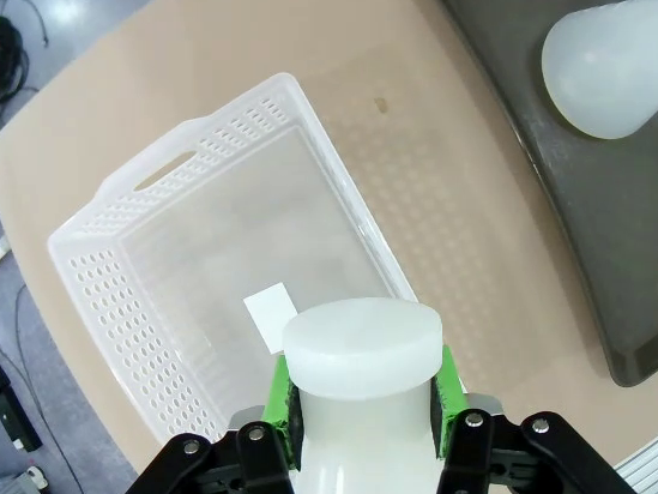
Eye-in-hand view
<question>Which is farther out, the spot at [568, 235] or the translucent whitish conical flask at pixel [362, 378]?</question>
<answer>The spot at [568, 235] is deeper.</answer>
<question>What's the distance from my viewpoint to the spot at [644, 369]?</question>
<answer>Around 30.0 cm.</answer>
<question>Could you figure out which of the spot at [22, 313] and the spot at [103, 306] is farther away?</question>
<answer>The spot at [22, 313] is more distant.</answer>
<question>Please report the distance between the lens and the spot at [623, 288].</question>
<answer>The depth is 31.1 cm.</answer>
